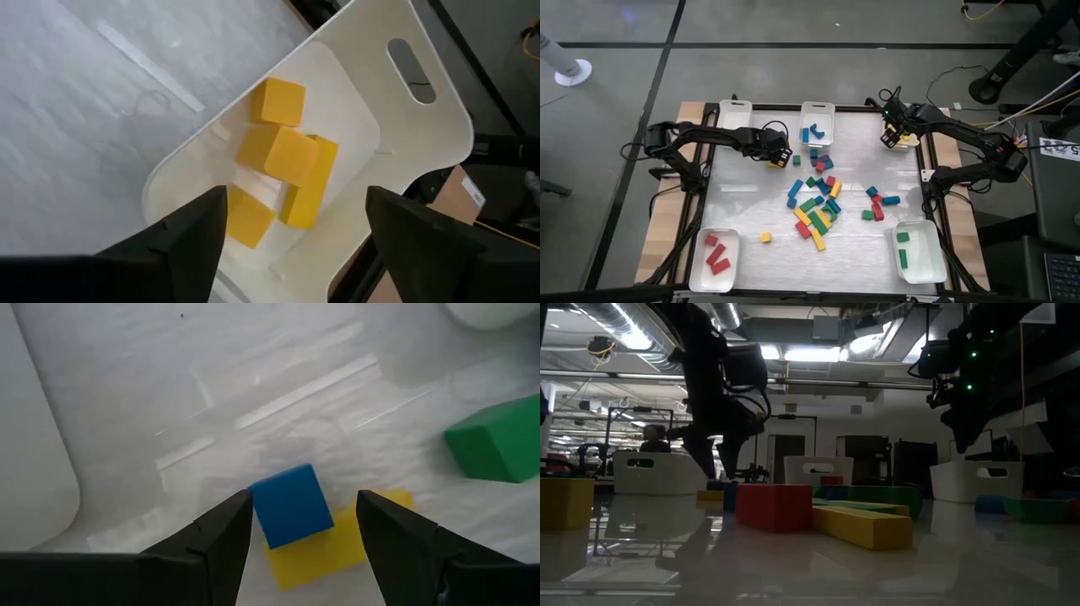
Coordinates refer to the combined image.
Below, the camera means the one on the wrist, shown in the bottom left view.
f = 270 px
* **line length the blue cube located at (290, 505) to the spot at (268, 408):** 6cm
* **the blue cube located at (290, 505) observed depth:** 12cm
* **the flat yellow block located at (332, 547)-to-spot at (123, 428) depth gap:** 2cm
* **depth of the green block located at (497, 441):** 12cm
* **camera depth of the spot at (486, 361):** 15cm
